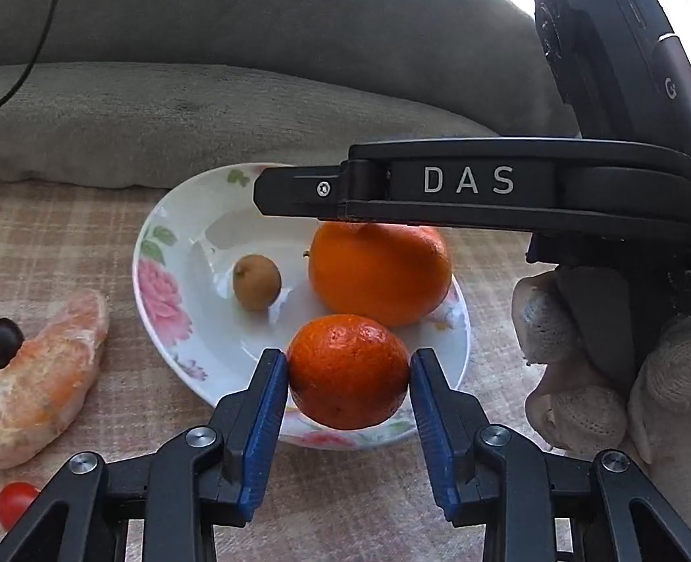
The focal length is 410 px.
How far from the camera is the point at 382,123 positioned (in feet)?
0.939

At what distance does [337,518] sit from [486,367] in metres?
0.144

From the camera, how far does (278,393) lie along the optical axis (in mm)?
104

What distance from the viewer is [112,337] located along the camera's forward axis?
169mm

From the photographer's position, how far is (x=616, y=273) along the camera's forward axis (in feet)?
0.320

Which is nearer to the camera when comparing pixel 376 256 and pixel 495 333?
pixel 376 256

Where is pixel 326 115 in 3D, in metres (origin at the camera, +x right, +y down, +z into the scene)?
(-0.013, -0.115, 0.265)

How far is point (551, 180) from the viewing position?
7.2 cm

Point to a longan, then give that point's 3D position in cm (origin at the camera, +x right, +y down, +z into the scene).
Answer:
[255, 282], at (-4.4, 0.1, 19.4)

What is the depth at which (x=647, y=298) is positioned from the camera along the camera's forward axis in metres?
0.091

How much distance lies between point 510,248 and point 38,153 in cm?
39.1

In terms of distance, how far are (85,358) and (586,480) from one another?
168 mm

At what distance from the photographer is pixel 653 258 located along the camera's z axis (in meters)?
0.076

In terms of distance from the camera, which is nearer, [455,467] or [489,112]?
[455,467]

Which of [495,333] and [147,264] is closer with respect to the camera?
[147,264]

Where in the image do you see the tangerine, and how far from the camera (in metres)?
[349, 371], 0.106 metres

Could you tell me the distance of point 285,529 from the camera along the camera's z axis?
0.477ft

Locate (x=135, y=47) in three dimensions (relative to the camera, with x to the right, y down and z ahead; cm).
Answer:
(-13.4, -14.5, 20.0)

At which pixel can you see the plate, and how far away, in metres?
(172,338), 0.151 metres

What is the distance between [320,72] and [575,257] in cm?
23.4
